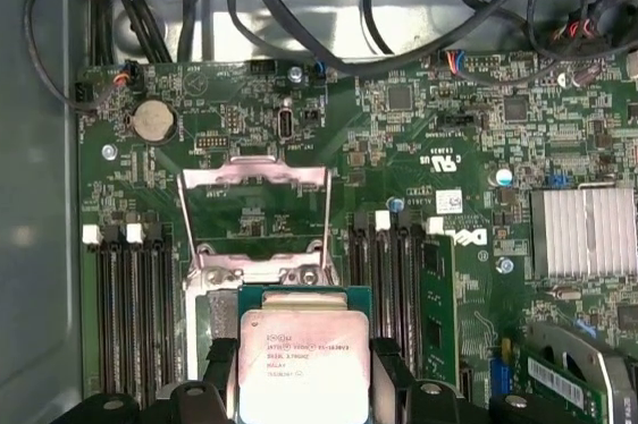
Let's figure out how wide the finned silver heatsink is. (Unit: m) roughly 0.047 metres
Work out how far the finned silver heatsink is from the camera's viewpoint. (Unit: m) roughly 0.212 metres
